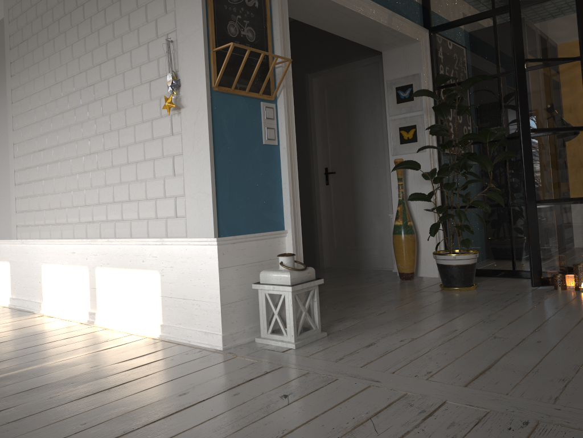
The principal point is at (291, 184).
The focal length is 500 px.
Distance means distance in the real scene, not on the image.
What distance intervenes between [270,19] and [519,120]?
211cm

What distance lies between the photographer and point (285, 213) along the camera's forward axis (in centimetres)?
314

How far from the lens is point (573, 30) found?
13.1ft

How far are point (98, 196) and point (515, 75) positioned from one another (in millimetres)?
3258

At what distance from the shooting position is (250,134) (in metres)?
2.98

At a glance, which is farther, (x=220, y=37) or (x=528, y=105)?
(x=528, y=105)

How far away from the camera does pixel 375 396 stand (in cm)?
191

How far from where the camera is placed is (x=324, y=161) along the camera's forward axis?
19.6 feet

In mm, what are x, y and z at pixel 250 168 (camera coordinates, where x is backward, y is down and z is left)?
(-2962, -94, 239)

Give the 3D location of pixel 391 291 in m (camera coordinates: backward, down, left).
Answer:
(-4.11, 0.87, -0.82)

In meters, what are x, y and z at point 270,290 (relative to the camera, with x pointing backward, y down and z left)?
(-2.75, 0.58, 0.12)

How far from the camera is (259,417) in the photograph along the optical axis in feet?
5.88

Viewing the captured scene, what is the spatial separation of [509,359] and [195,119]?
1.97 meters

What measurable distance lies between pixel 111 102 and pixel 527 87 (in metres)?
3.11

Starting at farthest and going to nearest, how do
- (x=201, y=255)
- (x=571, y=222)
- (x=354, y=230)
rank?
(x=354, y=230) > (x=571, y=222) > (x=201, y=255)

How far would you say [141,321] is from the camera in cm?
318

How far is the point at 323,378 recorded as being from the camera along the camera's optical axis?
2.15 m

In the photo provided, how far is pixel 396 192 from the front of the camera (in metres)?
4.96

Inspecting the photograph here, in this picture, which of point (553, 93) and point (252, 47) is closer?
point (252, 47)

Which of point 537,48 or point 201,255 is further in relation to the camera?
point 537,48

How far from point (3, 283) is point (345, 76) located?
4.07 metres

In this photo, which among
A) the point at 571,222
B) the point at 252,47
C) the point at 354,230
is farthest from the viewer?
the point at 354,230

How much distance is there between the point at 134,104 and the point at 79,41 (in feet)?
2.89
